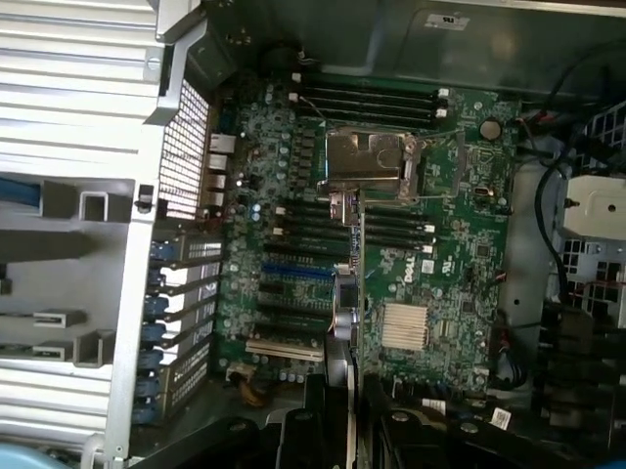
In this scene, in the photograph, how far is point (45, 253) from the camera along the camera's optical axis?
0.374m

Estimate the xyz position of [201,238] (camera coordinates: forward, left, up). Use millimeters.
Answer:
(332, 96, 0)

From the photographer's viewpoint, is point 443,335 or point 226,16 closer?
point 226,16

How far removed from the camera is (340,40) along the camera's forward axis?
0.336 meters

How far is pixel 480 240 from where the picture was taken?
0.387 meters

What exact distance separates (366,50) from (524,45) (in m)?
0.129

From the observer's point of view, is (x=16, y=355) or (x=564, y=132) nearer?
(x=564, y=132)

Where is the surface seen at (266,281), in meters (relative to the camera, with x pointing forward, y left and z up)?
(0.399, 0.047, -0.044)

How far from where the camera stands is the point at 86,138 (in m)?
0.435

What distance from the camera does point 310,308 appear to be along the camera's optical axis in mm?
394

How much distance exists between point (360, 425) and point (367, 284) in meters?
0.279

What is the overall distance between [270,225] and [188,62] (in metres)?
0.174

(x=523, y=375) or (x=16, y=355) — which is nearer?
(x=523, y=375)

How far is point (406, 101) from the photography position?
38.9cm

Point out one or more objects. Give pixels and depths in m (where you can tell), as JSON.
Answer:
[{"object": "motherboard", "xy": [460, 245], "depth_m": 0.388}, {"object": "gpu", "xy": [352, 283]}]

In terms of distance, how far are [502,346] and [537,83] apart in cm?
25.6

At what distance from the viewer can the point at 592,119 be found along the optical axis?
1.218 ft

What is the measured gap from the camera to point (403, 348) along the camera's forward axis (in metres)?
0.382
